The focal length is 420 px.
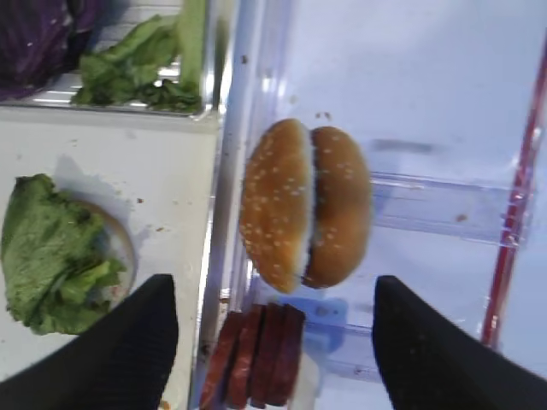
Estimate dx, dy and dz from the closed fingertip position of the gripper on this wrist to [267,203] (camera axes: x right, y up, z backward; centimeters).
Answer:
(-0.4, 2.7, -7.9)

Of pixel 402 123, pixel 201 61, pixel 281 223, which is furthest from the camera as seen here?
pixel 402 123

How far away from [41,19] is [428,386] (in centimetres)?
27.7

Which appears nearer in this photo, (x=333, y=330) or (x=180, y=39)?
(x=180, y=39)

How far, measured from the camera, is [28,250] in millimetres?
266

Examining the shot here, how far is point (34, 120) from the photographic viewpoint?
298 mm

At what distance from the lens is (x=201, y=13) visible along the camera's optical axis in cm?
24.4

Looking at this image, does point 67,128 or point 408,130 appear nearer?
point 408,130

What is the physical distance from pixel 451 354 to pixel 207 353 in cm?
24.6

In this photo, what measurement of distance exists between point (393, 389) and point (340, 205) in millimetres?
106

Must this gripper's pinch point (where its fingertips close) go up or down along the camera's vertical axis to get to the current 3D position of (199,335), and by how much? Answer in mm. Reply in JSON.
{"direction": "down", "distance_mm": 63}

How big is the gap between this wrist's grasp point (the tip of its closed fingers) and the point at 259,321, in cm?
13.7

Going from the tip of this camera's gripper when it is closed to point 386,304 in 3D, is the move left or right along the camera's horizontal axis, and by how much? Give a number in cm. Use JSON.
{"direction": "right", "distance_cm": 2.8}

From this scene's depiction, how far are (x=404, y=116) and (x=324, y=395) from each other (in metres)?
0.202

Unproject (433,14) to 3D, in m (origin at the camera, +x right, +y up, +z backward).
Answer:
(0.098, 0.110, -0.260)

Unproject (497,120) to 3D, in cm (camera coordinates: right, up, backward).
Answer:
(13.9, 4.5, -26.3)

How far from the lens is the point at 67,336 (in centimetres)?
31.4

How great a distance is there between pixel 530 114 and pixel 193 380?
0.924 ft

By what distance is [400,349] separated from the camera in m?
0.097

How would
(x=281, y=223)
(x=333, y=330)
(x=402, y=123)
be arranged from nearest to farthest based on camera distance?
(x=281, y=223) < (x=402, y=123) < (x=333, y=330)

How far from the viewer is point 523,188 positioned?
266 mm

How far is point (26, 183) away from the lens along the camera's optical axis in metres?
0.268

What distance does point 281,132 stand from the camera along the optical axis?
20.9cm

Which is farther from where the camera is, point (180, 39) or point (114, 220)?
point (114, 220)

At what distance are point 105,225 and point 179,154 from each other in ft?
0.230

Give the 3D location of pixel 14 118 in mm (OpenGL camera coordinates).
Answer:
(-185, 53, -299)

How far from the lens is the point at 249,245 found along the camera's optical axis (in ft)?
0.719
